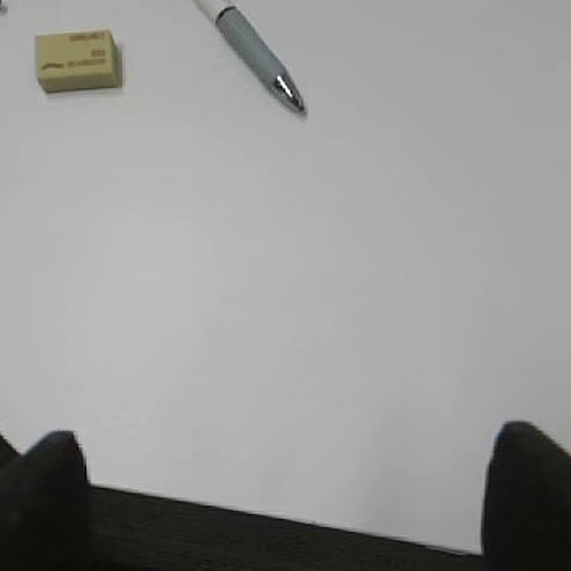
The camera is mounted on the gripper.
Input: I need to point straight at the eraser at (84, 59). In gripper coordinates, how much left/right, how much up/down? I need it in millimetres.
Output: 80 millimetres to the left, 33 millimetres up
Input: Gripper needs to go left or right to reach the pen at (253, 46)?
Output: left
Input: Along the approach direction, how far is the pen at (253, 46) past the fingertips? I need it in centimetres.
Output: around 25.4 centimetres
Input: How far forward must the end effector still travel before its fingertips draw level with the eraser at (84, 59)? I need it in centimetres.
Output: around 25.0 centimetres
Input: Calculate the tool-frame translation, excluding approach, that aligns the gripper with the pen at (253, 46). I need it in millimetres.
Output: 10 millimetres to the left, 38 millimetres up
